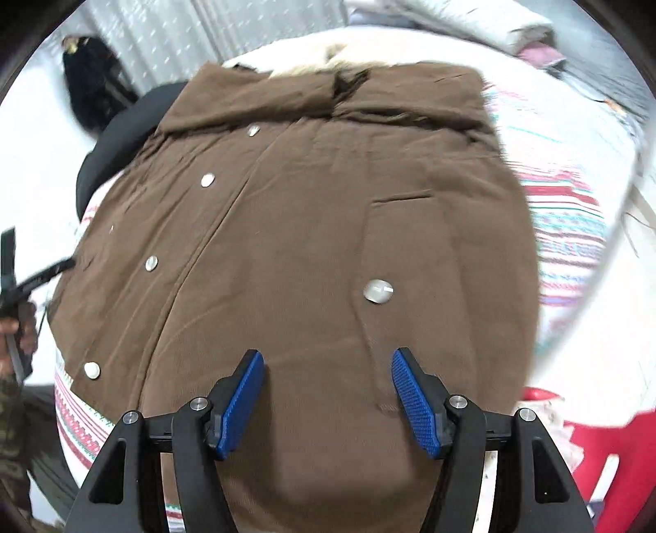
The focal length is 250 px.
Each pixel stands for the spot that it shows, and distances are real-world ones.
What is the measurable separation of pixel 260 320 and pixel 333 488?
0.111 m

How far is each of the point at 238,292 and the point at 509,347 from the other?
0.181 m

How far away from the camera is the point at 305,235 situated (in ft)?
0.599

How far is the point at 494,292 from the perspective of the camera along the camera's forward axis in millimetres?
129

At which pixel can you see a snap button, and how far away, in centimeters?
[377, 291], 15.1 centimeters

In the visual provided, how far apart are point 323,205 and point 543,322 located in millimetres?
183

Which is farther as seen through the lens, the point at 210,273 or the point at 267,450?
the point at 210,273

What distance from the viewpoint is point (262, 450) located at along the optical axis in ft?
0.377

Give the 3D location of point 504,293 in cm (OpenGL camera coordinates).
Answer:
(10.8, -0.4, -12.8)

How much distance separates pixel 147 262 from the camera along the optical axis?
0.200 m

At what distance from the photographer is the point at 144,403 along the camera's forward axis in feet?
0.443

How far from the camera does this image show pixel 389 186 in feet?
0.624

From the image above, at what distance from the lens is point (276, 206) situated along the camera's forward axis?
20.3cm

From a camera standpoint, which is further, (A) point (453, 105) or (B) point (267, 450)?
(A) point (453, 105)

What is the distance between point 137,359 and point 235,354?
9.1 cm

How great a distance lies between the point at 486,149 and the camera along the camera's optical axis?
0.195 meters

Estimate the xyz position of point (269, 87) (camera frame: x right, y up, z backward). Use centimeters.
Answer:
(-10.0, 33.8, -32.0)

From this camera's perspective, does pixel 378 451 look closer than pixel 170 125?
Yes
